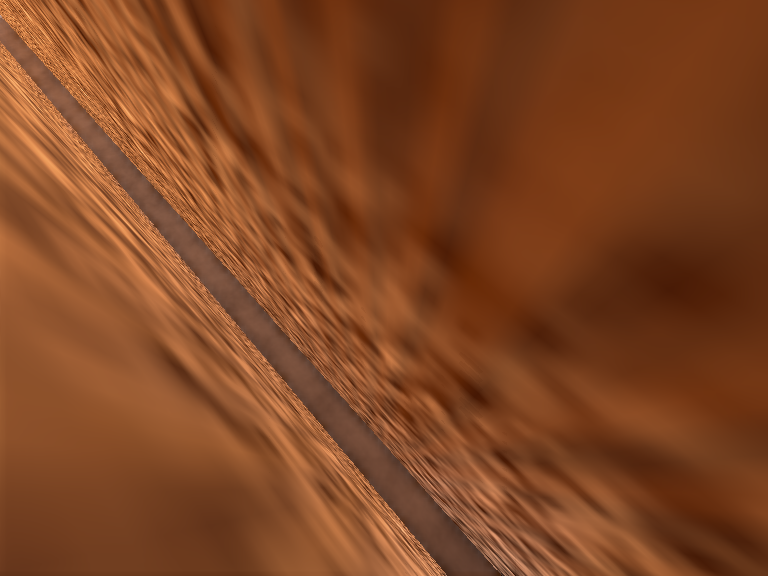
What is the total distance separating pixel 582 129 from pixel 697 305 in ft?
0.19

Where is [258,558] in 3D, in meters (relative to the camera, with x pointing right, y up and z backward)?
(-0.026, -0.057, -0.076)

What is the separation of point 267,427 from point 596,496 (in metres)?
0.21

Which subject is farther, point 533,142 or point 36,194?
point 36,194

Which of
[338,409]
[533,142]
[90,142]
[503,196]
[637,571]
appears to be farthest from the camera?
[90,142]

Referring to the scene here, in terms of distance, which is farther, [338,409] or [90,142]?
[90,142]

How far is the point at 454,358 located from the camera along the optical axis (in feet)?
0.84

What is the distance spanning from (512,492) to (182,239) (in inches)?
70.84

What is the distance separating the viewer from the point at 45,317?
73 mm

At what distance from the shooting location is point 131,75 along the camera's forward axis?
1.558 feet

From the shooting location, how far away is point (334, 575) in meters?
0.11

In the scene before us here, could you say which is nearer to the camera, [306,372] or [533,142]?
[533,142]

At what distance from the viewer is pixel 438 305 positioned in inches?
8.68

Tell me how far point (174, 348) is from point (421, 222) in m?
0.12

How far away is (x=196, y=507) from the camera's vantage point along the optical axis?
69 mm

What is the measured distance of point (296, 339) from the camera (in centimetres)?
123.6

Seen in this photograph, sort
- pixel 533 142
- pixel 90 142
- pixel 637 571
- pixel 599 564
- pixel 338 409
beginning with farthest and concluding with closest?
pixel 90 142, pixel 338 409, pixel 599 564, pixel 637 571, pixel 533 142

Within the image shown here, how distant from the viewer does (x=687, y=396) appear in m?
0.12

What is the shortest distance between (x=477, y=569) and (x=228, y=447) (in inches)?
52.62

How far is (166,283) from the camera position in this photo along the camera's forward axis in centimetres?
31.3

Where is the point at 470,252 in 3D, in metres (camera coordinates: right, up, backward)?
(0.039, 0.016, -0.161)

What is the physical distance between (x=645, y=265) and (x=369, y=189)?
131 mm

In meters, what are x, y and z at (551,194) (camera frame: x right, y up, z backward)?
(0.052, 0.029, -0.110)
